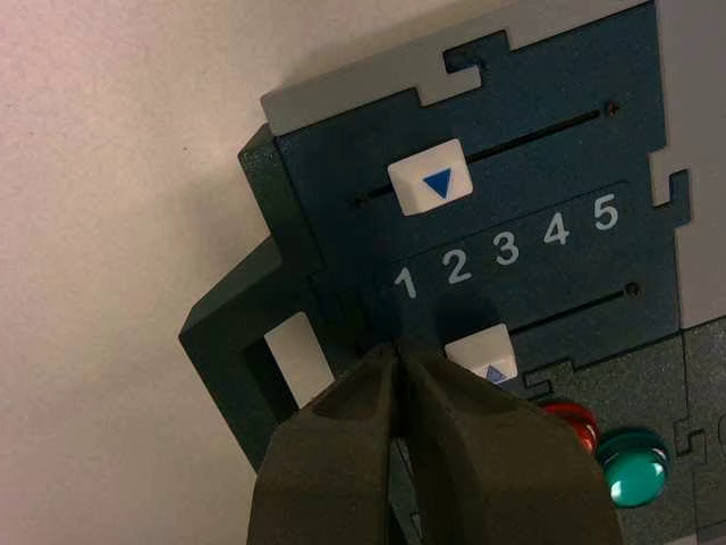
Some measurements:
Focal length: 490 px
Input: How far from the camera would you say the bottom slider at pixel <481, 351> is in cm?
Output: 14.1
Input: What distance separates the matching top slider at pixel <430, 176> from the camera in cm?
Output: 11.5
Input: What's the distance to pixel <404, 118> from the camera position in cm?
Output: 12.5
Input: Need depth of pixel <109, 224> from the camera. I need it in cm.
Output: 21.2
